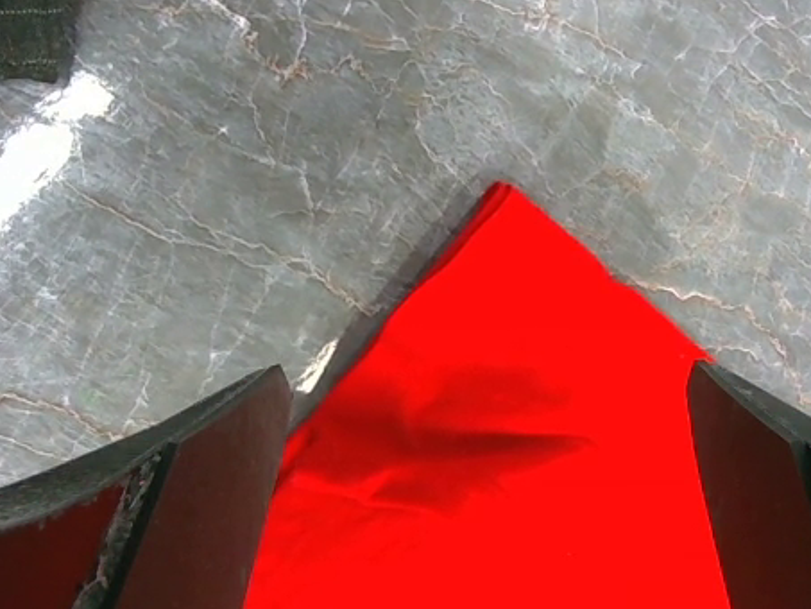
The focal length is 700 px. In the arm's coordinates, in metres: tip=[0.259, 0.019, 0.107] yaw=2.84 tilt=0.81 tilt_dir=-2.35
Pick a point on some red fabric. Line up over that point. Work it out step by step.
Red fabric: pixel (489, 545)
Going straight down, the gripper lands at: (360, 306)
Gap right in the image ≈ 0.046 m
Gap up in the image ≈ -0.097 m
Image right, in the arm's axes = (cos(yaw), sin(yaw)) = (cos(2.84), sin(2.84)) = (-0.955, 0.297)
Image up, in the arm's axes = (-sin(yaw), cos(yaw)) = (-0.297, -0.955)
Move = gap right · image right + gap up · image up = 0.046 · (-0.955, 0.297) + (-0.097) · (-0.297, -0.955) = (-0.015, 0.106) m
Goal = tip + move = (0.259, 0.019) + (-0.015, 0.106) = (0.244, 0.125) m
Length of the move = √((-0.015)² + 0.106²) = 0.107 m
Lined up to begin with (within 0.02 m)? 0.107 ≥ 0.02, so no
